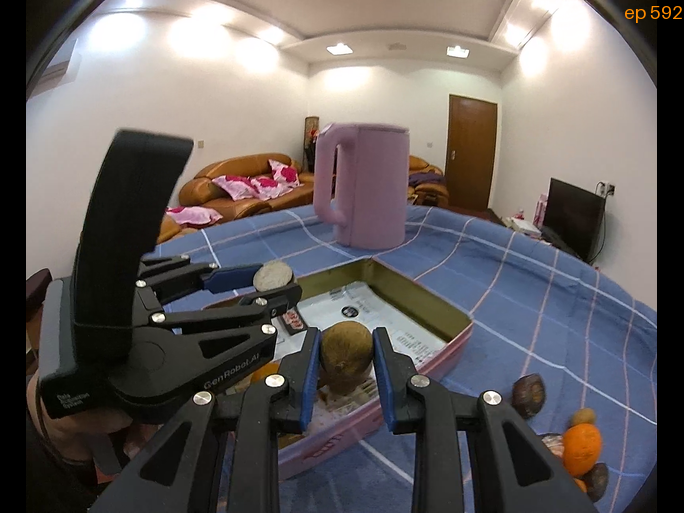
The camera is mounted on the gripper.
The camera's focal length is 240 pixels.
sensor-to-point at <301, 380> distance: 0.08 m
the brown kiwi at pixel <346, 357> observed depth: 0.10 m
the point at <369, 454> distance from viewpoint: 0.13 m
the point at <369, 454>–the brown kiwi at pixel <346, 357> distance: 0.09 m
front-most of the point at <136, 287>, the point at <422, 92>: the point at <136, 287>
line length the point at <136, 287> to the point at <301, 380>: 0.11 m
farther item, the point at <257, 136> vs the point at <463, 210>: the point at <463, 210>
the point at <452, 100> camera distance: 3.03 m
